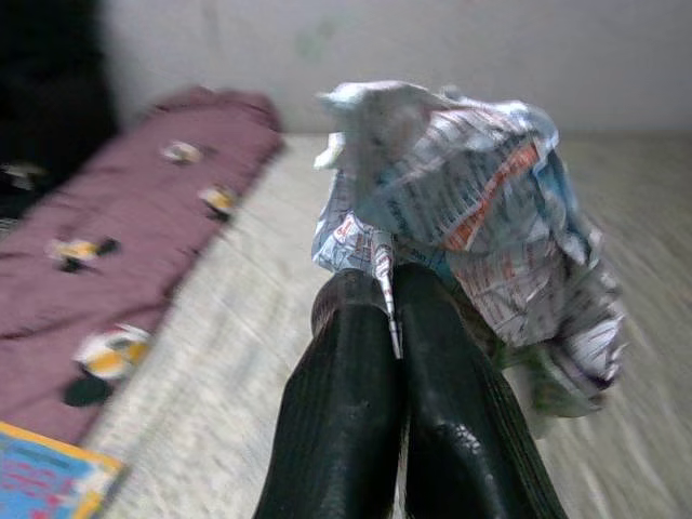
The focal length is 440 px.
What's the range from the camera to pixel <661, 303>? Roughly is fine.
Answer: About 682 mm from the camera.
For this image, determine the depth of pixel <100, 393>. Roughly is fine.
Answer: It's about 573 mm away.
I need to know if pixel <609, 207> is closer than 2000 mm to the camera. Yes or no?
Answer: yes
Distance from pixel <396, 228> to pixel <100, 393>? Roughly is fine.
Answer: I get 601 mm.
